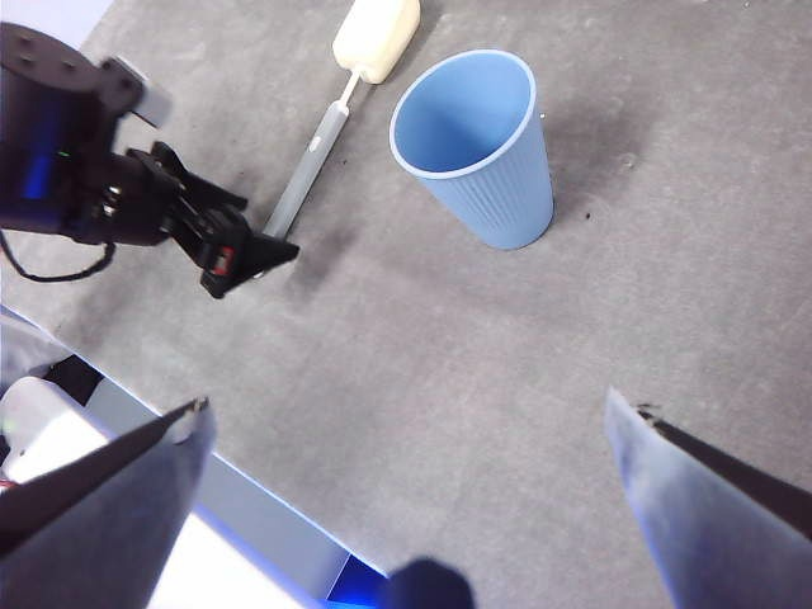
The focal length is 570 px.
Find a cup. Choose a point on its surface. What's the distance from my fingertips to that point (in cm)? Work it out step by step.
Where the fingertips would meet: at (415, 413), depth: about 13.4 cm
Cup: at (475, 146), depth: about 37.5 cm
Forward = object depth - fingertip depth = 37.5 - 13.4 = 24.1 cm
Right of the fingertips: about 3.9 cm
Down from the fingertips: about -12.8 cm
Total distance = sqrt(forward^2 + right^2 + down^2) = sqrt(24.1^2 + 3.9^2 + (-12.8)^2) = 27.6 cm
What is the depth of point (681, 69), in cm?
38.5
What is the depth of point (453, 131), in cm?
35.8
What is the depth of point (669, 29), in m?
0.401
